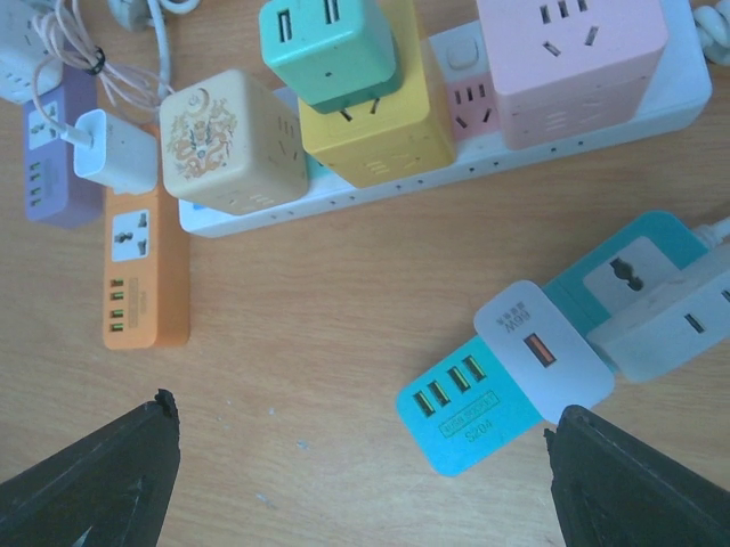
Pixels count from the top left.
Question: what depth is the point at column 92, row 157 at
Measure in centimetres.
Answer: Along the camera's viewing axis, the point at column 92, row 157 is 27.4 cm out.

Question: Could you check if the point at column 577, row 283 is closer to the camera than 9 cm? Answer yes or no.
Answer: no

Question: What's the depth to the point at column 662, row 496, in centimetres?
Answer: The distance from the camera to the point at column 662, row 496 is 6.1 cm.

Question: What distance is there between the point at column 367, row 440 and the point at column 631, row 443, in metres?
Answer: The straight-line distance between the point at column 367, row 440 and the point at column 631, row 443 is 0.209 m.

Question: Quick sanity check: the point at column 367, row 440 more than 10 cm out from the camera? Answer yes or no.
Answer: yes

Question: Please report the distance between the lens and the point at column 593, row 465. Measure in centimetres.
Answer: The point at column 593, row 465 has a depth from the camera of 7.8 cm.

